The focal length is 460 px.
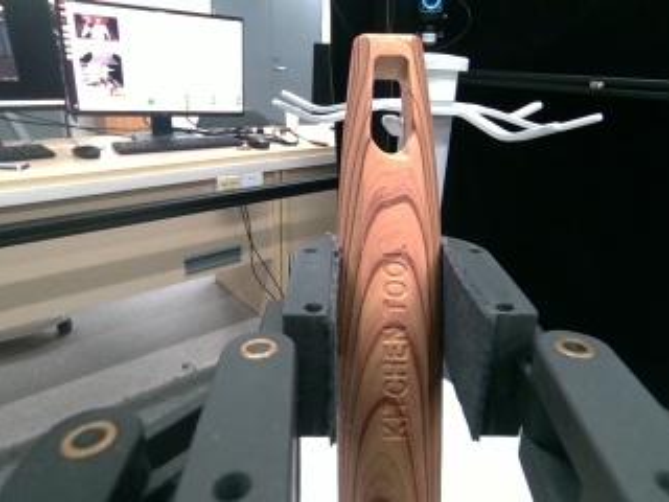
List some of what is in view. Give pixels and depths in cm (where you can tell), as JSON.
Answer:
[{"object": "prongs", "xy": [513, 118]}, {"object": "desk", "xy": [55, 178], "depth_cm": 120.2}]

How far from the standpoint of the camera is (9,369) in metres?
1.56

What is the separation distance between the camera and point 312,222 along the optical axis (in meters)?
1.79

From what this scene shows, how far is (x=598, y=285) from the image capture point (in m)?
1.08

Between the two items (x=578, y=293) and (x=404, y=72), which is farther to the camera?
(x=578, y=293)

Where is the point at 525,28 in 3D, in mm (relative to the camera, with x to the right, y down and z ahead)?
(474, -552, 1111)

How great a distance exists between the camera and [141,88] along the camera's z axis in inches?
61.95

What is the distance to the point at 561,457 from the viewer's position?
6.7cm

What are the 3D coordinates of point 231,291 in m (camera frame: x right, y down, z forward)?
(-0.479, 0.190, 2.116)

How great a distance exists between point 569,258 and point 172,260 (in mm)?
1179

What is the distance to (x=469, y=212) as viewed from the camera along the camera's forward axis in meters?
1.33

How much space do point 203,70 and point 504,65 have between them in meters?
1.07

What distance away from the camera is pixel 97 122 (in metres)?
1.73

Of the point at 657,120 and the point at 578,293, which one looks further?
the point at 578,293

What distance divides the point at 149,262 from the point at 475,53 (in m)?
1.16

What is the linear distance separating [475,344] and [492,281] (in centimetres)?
1.3

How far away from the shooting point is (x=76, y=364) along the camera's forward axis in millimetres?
1600

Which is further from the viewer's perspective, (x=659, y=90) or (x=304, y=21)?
(x=304, y=21)
